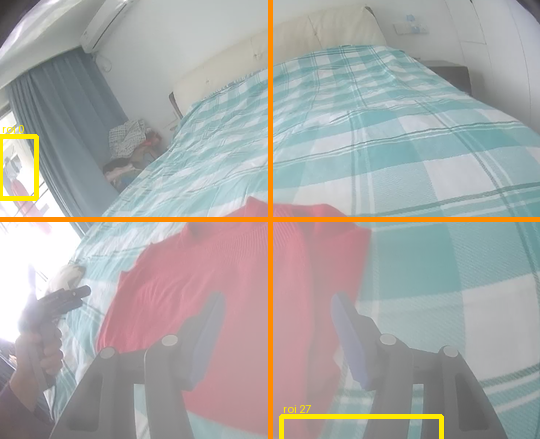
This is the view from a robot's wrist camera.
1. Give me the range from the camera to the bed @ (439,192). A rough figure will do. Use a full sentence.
The distance from the camera to the bed @ (439,192) comes out to 19 cm.
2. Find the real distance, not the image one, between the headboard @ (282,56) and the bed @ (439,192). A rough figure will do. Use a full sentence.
Measured in 3D, the distance from the headboard @ (282,56) to the bed @ (439,192) is 139 cm.
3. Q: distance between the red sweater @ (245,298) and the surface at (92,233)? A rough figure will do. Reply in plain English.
Straight-line distance, the red sweater @ (245,298) to the surface at (92,233): 111 cm.
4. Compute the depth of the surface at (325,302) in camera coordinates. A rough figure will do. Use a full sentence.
Seen from the camera, the surface at (325,302) lies at a depth of 16 cm.
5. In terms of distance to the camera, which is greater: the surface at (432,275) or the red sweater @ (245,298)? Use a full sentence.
Of the pair the surface at (432,275) and the red sweater @ (245,298), the one farther out is the red sweater @ (245,298).
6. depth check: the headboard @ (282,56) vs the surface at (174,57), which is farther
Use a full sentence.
Checking the headboard @ (282,56) against the surface at (174,57), the farther from the camera turns out to be the surface at (174,57).
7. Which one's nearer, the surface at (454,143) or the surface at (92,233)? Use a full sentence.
The nearer to the camera, of the surface at (454,143) and the surface at (92,233), is the surface at (454,143).
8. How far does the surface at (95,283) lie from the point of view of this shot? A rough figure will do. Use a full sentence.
The distance from the camera to the surface at (95,283) comes out to 46 cm.
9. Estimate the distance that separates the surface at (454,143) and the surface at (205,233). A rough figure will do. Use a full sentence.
The estimated distance from the surface at (205,233) to the surface at (454,143) is 40 cm.
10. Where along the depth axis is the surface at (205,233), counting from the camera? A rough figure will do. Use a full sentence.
The surface at (205,233) appears at a camera distance of 35 cm.
